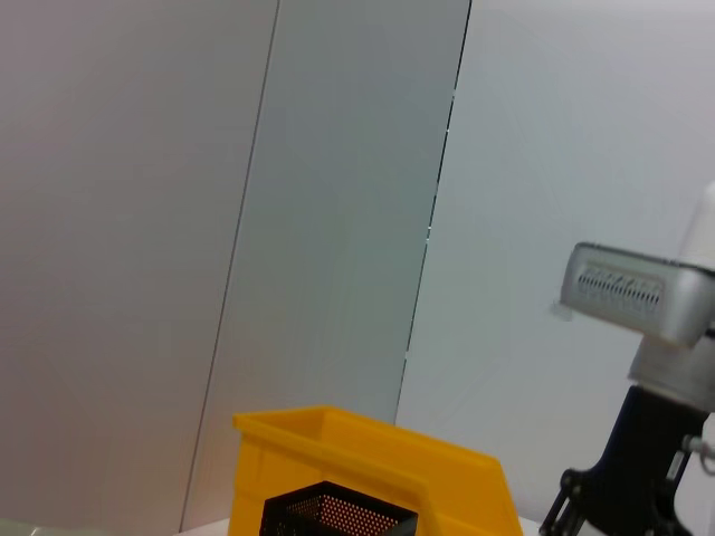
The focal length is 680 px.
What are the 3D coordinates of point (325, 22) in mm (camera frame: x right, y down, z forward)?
(-24, -247, 679)

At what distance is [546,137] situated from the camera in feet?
2.954

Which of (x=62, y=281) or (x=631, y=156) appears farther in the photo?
(x=631, y=156)

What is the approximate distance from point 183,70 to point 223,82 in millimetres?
46

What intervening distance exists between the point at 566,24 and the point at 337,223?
1.424ft

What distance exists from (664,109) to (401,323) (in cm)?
42.2

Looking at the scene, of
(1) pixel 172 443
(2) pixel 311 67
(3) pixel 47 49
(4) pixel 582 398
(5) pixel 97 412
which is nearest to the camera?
(3) pixel 47 49

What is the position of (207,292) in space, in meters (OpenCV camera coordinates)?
(-0.123, 0.018, 0.587)

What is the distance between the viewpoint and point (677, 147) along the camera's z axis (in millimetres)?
831

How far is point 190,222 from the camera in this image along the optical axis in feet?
1.831

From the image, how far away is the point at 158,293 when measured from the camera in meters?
0.539

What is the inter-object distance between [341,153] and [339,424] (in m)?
0.287

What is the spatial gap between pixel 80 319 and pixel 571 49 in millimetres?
712

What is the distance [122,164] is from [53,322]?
12.1 cm

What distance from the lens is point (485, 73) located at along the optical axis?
3.106 ft

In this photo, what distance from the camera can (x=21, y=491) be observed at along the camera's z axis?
464mm

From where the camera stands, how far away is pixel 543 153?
0.901 meters

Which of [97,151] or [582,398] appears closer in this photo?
[97,151]

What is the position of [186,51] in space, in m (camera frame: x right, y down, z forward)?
(-0.126, -0.169, 0.529)

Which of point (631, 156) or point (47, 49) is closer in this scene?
point (47, 49)

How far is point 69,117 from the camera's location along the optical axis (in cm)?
45.2

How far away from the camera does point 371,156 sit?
31.12 inches

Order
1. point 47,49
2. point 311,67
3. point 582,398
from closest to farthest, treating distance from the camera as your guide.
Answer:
point 47,49 < point 311,67 < point 582,398
